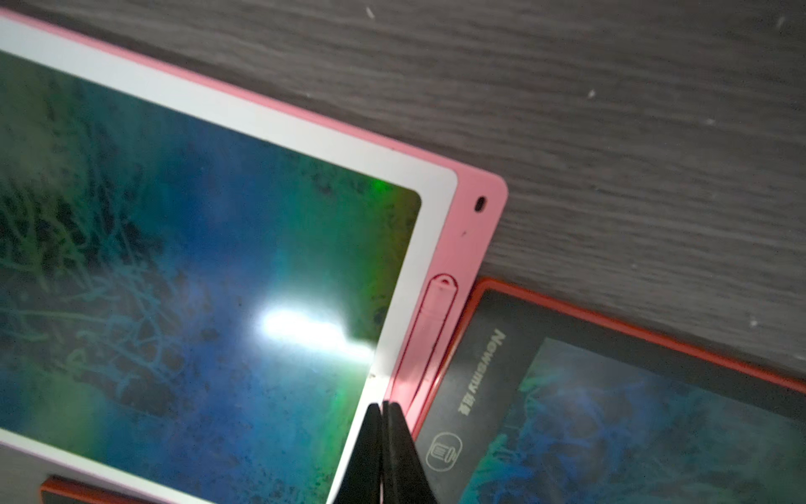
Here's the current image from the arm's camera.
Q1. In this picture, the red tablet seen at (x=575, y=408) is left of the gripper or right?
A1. right

